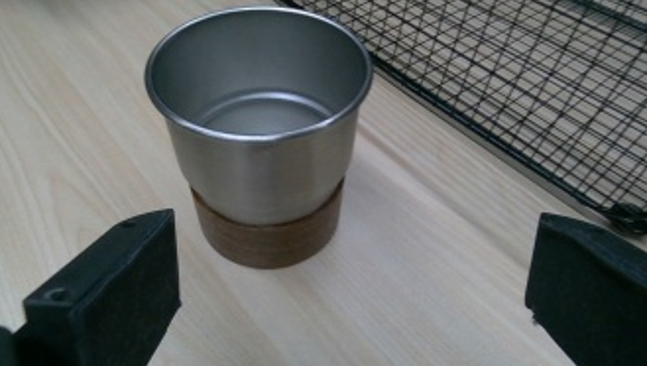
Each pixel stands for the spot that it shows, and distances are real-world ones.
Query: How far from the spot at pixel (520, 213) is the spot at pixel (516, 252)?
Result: 2.5cm
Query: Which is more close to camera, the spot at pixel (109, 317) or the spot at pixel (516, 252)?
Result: the spot at pixel (109, 317)
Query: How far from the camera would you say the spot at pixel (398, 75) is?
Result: 28.4cm
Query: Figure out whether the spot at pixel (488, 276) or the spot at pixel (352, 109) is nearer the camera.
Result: the spot at pixel (352, 109)
